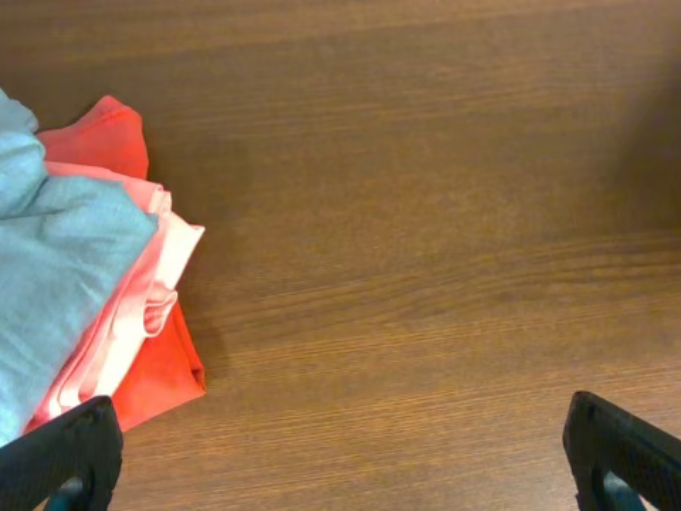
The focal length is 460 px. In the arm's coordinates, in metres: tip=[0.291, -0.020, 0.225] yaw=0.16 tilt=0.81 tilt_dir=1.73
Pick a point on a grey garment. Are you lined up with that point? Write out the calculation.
Grey garment: at (19, 242)
Going straight down, the gripper lands at: (343, 424)
Gap right in the image ≈ -0.168 m
Gap up in the image ≈ 0.087 m
Image right, in the arm's axes = (cos(yaw), sin(yaw)) = (cos(0.16), sin(0.16)) = (0.987, 0.159)
Image up, in the arm's axes = (-sin(yaw), cos(yaw)) = (-0.159, 0.987)
Move = gap right × image right + gap up × image up = -0.168 × (0.987, 0.159) + 0.087 × (-0.159, 0.987) = (-0.180, 0.059) m
Goal = tip + move = (0.291, -0.020) + (-0.180, 0.059) = (0.111, 0.039) m
Distance to move = √((-0.180)² + 0.059²) = 0.189 m
Lined up (within 0.02 m)? 0.189 ≥ 0.02, so no
